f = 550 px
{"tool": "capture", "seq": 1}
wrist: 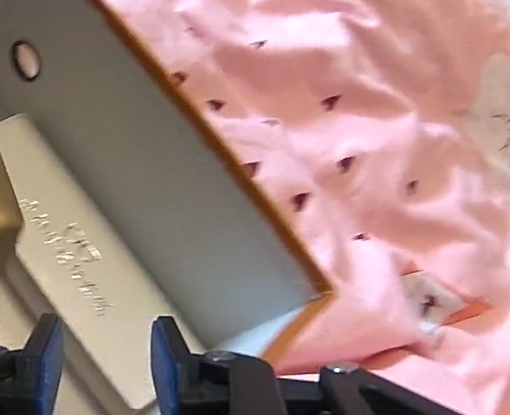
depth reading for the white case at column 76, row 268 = 257 millimetres
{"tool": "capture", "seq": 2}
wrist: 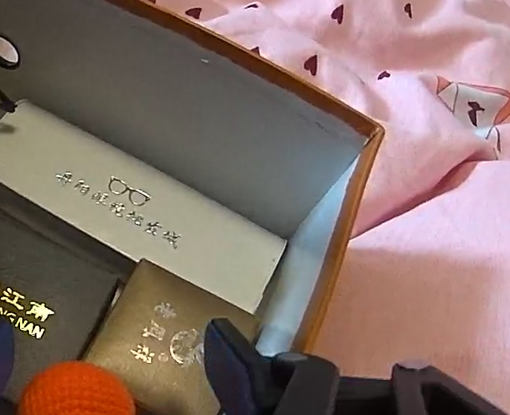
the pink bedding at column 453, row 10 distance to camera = 432 millimetres
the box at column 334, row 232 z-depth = 199 millimetres
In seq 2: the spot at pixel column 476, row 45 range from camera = 418 millimetres
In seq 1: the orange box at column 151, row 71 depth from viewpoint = 225 millimetres
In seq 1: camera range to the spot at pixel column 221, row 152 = 225 millimetres
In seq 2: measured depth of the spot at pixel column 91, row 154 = 272 millimetres
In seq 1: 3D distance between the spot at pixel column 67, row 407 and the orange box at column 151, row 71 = 161 millimetres
